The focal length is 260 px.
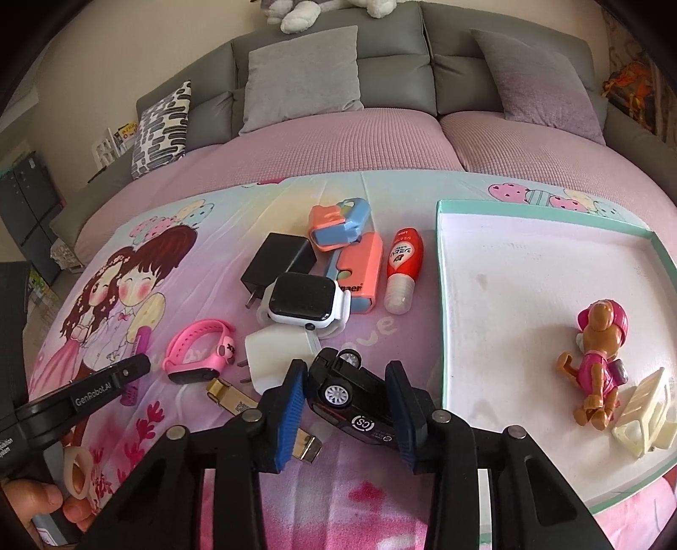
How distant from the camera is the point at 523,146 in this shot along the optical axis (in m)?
0.341

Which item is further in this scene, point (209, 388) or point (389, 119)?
point (389, 119)

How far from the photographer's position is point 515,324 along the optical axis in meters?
0.147

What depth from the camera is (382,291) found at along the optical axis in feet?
0.621

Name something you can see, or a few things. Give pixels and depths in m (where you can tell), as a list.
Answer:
- pink watch band (199,349)
- red glue bottle (402,265): 0.178 m
- white charger (275,358): 0.145 m
- black toy car (353,396): 0.111 m
- white smartwatch (307,303): 0.147 m
- white tray (499,296): 0.162 m

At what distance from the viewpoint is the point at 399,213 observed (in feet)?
0.802

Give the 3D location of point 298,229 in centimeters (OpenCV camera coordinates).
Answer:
(-4.6, -7.1, 25.6)

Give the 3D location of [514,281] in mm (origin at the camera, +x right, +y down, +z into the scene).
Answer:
(130, -13, 166)

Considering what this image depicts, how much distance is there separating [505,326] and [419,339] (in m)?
0.061

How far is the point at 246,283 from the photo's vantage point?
0.635 feet

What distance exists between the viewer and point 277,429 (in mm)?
72

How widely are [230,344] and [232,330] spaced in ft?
0.057

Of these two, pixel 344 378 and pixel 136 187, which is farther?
pixel 136 187

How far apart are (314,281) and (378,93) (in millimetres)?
815

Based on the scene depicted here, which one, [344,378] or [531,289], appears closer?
[344,378]

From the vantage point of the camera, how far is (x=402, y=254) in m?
0.184

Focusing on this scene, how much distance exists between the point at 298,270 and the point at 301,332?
68mm

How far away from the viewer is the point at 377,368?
154 mm
